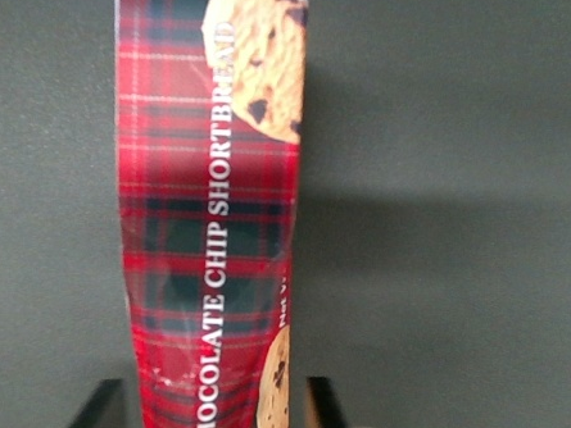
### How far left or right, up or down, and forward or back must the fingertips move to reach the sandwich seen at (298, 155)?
I don't see any sandwich in this image.

